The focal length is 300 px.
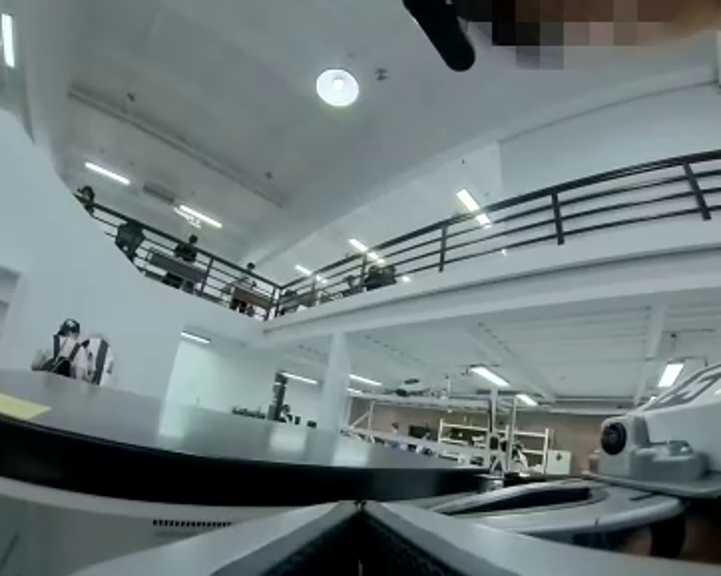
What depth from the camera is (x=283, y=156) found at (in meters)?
5.108

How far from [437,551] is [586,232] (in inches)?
125.91

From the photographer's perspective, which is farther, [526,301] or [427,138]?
[427,138]

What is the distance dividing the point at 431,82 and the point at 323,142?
6.141ft

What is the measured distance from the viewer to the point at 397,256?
416.9cm

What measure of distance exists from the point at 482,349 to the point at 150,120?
263.10 inches

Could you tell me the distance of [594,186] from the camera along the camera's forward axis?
253.4 cm

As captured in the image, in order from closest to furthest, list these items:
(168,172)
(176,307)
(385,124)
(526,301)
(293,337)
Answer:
(526,301), (176,307), (385,124), (293,337), (168,172)

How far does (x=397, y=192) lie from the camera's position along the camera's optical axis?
15.671 ft

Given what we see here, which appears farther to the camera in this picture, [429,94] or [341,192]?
[341,192]

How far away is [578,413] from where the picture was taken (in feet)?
16.366

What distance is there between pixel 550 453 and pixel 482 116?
633.1 centimetres

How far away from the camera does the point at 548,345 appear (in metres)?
3.371

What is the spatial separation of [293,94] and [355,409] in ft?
15.875

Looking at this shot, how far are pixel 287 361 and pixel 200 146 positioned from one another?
444.9 cm

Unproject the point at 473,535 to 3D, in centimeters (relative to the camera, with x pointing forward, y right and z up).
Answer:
(6.2, 3.2, -6.6)

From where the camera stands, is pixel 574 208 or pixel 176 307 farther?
pixel 176 307

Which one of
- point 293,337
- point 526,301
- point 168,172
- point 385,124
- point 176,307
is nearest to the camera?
point 526,301

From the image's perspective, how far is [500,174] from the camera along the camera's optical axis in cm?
353.7

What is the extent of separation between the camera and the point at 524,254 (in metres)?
2.520

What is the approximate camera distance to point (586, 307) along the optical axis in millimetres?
2147

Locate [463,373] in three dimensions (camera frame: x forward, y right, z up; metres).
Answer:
(4.570, 1.669, -1.340)

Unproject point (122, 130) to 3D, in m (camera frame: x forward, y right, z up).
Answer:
(4.560, -4.268, 3.103)
